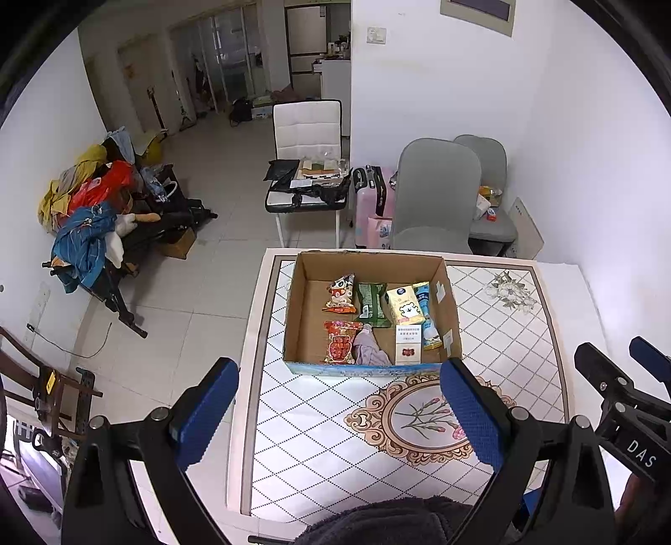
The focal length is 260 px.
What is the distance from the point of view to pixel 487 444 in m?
0.063

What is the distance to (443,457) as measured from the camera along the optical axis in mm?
417

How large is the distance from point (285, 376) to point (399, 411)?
0.836ft

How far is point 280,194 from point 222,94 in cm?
379.7

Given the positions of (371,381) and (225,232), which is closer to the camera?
(371,381)

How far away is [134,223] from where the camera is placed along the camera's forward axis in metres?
1.193

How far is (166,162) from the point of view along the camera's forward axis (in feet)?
8.515

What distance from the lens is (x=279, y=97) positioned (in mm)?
2992

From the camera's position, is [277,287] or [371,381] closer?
[371,381]

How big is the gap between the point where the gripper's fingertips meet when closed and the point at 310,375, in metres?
0.425

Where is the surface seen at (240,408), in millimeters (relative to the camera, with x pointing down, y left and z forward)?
(264, 210, 482)

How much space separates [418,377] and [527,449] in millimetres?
510

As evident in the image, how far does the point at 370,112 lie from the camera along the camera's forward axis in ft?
3.667

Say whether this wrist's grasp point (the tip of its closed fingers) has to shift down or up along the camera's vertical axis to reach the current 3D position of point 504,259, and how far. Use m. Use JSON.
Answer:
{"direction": "up", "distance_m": 0.118}

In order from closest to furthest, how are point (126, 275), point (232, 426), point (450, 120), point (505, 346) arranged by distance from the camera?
point (232, 426)
point (505, 346)
point (450, 120)
point (126, 275)

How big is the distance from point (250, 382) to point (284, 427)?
0.408 ft

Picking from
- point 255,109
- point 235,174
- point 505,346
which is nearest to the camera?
point 505,346

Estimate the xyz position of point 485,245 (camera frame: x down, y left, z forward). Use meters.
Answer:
(-0.249, -0.922, 1.407)

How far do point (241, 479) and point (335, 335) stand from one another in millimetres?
384

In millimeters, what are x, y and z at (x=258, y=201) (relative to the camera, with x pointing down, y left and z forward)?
(-684, 649, 1950)

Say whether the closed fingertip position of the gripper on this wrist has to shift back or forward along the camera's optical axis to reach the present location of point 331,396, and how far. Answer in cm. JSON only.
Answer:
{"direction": "forward", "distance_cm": 37.2}

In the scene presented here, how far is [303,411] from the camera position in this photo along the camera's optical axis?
485 mm

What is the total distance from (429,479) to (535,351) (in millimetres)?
431

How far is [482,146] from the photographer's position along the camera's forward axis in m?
1.124

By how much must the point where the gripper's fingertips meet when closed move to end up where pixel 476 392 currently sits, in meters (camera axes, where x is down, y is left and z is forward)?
(0.005, -0.052, -0.051)

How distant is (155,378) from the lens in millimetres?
1167

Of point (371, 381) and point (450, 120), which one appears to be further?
point (450, 120)
